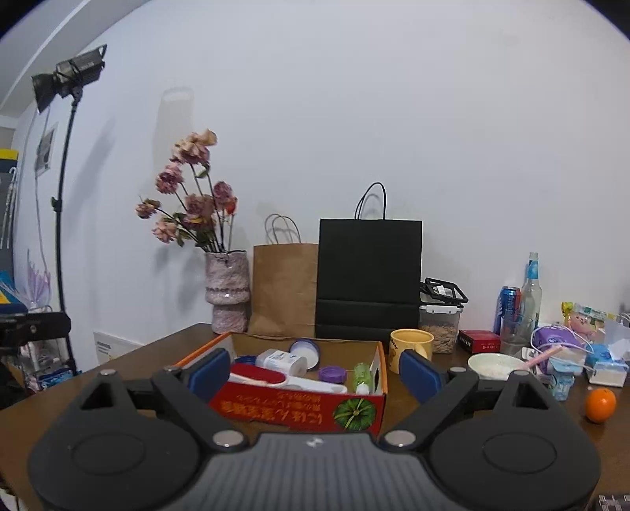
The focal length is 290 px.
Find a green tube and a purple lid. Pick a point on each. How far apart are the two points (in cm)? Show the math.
Green tube: at (363, 377), depth ≈ 49.1 cm
Purple lid: at (332, 373), depth ≈ 53.5 cm
Difference across the image ≈ 5.1 cm
Depth difference = 53.5 - 49.1 = 4.4 cm
Straight-line distance = √(difference across the image² + depth difference²) = √(5.1² + 4.4²) = 6.7 cm
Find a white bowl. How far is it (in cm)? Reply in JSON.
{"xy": [496, 365], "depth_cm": 46.1}
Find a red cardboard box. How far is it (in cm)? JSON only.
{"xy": [275, 408], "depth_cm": 38.2}
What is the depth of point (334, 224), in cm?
70.2
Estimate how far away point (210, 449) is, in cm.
5.2
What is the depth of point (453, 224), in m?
0.716
